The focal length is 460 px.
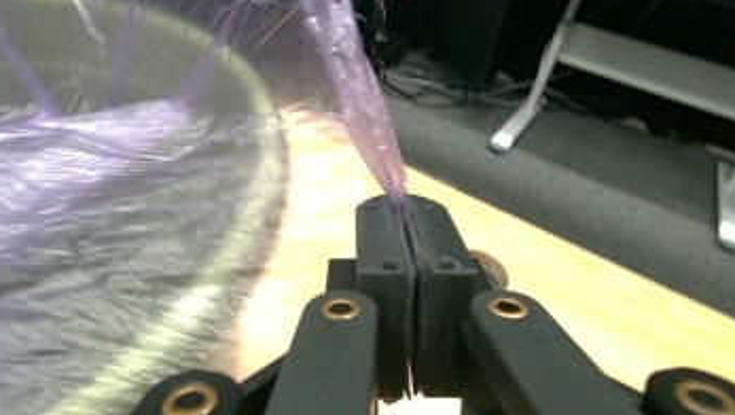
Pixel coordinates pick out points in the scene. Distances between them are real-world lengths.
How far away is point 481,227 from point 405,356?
33.8 cm

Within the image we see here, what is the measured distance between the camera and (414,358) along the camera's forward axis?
87mm

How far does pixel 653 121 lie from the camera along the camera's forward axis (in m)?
1.885

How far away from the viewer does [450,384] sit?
0.284 feet

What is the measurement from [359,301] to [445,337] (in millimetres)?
20

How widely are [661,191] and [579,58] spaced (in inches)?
21.91

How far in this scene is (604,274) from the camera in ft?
1.278

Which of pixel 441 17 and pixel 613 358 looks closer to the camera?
pixel 613 358

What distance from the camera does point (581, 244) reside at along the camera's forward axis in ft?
4.536

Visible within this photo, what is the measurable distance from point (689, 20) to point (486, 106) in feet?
2.422

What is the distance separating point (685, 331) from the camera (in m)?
0.357

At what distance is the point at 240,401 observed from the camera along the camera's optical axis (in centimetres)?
5.9

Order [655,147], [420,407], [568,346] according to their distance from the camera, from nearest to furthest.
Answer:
[568,346]
[420,407]
[655,147]

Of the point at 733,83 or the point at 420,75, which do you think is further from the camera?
the point at 420,75

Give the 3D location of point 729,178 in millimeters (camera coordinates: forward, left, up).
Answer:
(1642, -1279, 102)

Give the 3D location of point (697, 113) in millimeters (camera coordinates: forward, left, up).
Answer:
(1791, -1279, 366)

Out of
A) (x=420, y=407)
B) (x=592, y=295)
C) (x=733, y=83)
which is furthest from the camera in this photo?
(x=733, y=83)

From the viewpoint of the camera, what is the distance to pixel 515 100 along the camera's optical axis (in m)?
1.963

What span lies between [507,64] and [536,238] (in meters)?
1.673

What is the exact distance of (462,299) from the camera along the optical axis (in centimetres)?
8.3

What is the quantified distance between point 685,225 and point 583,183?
332mm

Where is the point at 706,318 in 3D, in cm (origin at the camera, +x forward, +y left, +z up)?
(36.9, -26.7, -8.8)
